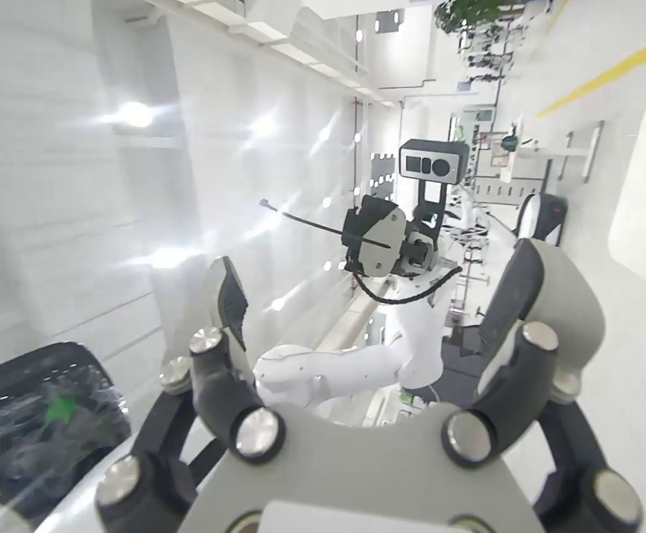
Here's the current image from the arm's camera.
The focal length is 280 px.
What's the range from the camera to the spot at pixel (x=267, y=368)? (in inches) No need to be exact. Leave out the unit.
24
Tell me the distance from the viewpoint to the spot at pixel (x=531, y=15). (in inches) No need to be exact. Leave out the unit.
140
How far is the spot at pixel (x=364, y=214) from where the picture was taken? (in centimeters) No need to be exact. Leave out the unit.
21
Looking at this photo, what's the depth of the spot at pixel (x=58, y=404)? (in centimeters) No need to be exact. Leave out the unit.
50
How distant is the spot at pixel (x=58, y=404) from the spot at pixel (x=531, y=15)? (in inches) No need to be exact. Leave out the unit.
252
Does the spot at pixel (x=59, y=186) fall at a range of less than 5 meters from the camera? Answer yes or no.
Yes
